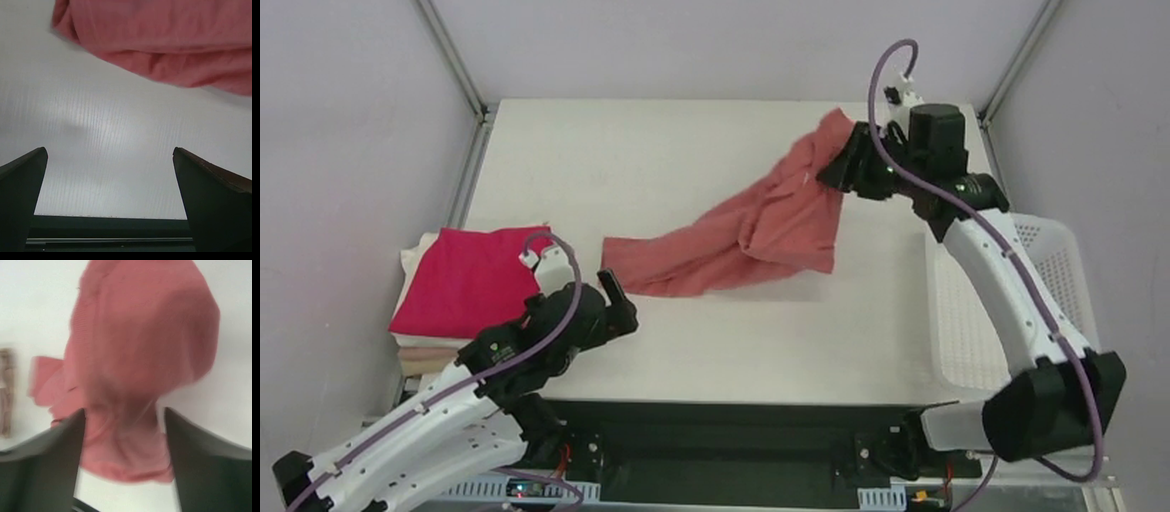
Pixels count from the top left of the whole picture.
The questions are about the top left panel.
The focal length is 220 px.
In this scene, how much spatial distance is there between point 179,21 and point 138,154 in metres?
0.16

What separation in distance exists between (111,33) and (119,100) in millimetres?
78

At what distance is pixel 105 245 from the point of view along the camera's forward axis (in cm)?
27.4

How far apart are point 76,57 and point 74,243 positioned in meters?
0.23

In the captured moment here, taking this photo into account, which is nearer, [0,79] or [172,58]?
[0,79]

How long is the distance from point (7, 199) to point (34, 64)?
0.579 ft

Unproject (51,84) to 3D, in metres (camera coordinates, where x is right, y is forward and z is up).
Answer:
(-0.085, 0.236, 0.047)

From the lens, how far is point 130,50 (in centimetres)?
26.3

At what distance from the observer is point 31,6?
0.22 meters

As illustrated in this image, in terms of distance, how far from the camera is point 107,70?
0.26 meters

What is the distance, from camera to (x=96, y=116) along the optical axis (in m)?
0.26

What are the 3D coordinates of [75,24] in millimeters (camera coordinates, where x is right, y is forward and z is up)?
(-56, 231, 111)

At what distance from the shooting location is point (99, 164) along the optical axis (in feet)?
0.86

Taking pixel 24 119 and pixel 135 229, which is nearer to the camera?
pixel 24 119

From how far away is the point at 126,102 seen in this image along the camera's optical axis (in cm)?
27.3

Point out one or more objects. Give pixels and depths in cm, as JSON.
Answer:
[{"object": "salmon cloth", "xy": [181, 43], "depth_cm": 24.8}]

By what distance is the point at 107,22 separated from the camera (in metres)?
0.23
